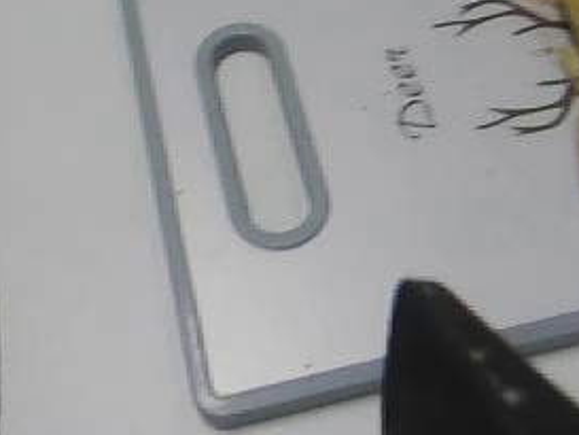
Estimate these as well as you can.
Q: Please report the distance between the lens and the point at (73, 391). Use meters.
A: 0.383
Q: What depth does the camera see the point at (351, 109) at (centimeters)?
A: 43.0
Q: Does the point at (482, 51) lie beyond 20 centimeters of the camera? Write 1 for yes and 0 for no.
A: 1
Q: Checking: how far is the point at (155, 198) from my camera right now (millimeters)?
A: 417
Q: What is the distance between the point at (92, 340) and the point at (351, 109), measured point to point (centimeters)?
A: 13.9
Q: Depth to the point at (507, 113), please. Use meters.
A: 0.427
